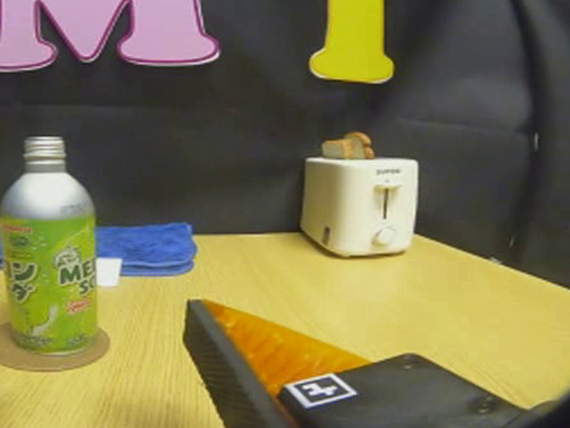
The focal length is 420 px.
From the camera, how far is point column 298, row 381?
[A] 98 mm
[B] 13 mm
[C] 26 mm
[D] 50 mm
A

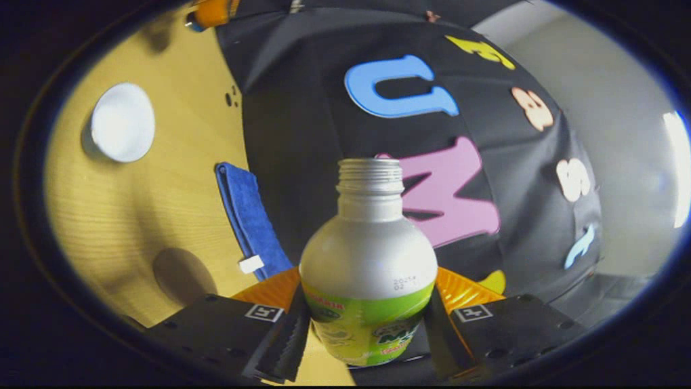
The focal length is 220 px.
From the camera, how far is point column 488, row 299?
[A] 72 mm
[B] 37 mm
A

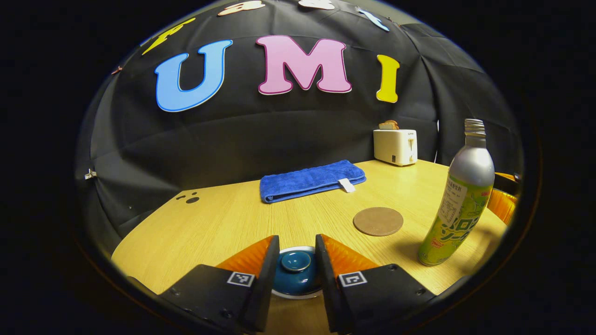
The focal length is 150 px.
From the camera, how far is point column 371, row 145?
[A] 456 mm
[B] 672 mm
B

